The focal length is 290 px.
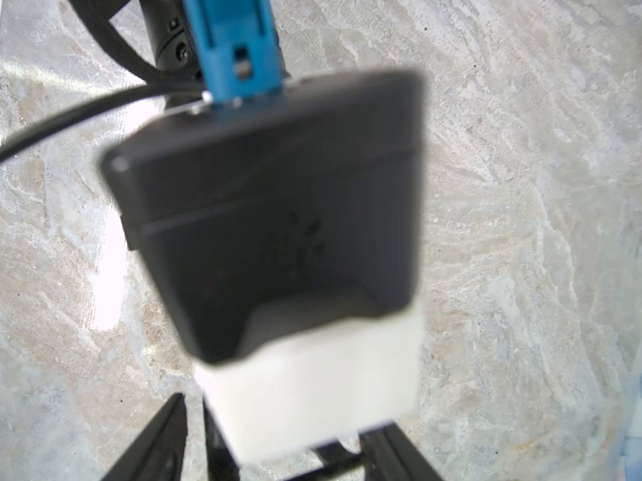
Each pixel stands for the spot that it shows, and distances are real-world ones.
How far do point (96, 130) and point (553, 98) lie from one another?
46.1 cm

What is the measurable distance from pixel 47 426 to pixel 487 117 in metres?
0.540

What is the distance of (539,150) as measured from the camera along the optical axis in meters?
0.346

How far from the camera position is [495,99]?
331 mm

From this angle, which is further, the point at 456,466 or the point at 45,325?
the point at 456,466

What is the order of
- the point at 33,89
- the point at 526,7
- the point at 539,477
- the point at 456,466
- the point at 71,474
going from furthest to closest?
1. the point at 539,477
2. the point at 456,466
3. the point at 526,7
4. the point at 71,474
5. the point at 33,89

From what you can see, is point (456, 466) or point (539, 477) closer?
point (456, 466)

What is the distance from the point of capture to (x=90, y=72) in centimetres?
24.1

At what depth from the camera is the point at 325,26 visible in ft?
0.943

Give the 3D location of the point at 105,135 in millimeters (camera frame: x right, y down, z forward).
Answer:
(-205, -94, 248)

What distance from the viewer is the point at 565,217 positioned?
0.359 meters

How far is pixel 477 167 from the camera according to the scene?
33.2 centimetres

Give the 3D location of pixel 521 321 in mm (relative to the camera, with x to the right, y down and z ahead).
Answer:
(215, 83, 357)

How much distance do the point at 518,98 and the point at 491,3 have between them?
0.092 m

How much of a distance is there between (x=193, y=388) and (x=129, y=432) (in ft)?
0.259

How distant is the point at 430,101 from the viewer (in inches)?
12.44

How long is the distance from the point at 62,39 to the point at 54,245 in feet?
0.590

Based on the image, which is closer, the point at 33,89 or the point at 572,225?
the point at 33,89

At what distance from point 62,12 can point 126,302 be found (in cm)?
25.8

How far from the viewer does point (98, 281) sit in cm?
25.5

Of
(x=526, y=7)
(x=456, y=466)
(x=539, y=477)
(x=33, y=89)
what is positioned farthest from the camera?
(x=539, y=477)

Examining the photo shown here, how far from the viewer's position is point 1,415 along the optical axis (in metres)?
0.241

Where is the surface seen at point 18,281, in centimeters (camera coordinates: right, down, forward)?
(-29.3, 3.7, 23.8)
